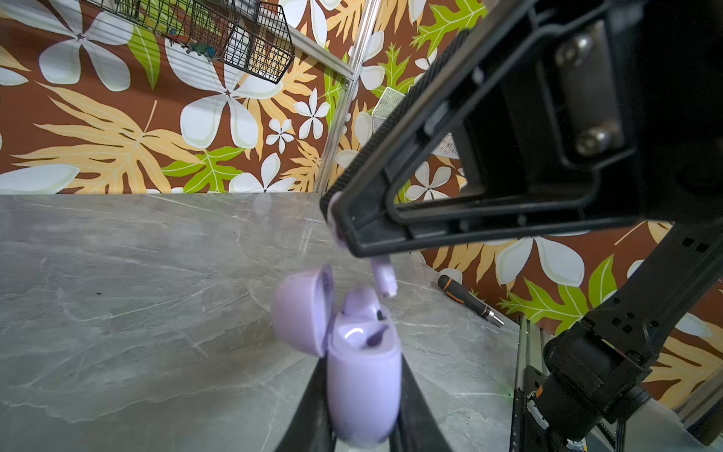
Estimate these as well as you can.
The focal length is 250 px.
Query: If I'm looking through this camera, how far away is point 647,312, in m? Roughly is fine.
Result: 0.27 m
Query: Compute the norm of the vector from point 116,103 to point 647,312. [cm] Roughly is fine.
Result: 82 cm
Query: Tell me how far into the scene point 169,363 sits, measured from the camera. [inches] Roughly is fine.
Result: 10 in
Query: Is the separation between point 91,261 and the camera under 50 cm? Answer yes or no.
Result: yes
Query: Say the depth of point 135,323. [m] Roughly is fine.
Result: 0.28 m
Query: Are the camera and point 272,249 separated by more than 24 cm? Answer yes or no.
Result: yes
